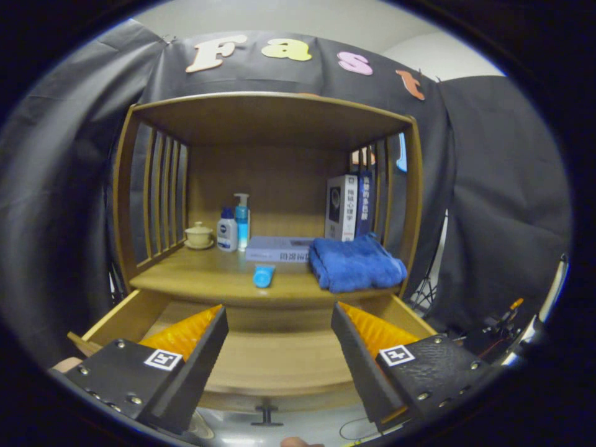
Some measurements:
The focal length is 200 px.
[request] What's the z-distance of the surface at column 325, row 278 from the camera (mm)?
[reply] 336 millimetres
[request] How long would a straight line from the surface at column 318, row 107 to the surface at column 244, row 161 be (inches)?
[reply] 14.2 inches
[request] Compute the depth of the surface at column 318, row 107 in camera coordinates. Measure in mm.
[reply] 315 millimetres
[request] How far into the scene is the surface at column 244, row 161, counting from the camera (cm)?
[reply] 60.7 centimetres
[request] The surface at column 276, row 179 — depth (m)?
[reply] 0.633 metres
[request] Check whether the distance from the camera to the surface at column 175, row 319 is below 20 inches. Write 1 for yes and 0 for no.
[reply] 1
